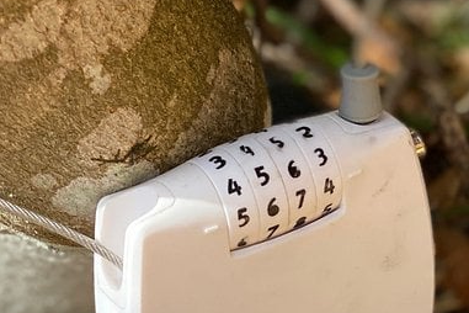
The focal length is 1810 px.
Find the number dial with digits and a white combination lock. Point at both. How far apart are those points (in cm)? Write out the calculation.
Number dial with digits: pixel (273, 182), depth ≈ 37.8 cm
White combination lock: pixel (267, 293), depth ≈ 38.6 cm
Offset in the image plane ≈ 2.4 cm
Depth offset = 38.6 - 37.8 = 0.8 cm
Total distance = √(offset in the image plane² + depth offset²) = √(2.4² + 0.8²) = 2.5 cm
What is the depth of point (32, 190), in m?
0.389
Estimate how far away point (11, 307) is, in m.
0.467
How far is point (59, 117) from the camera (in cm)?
37.5
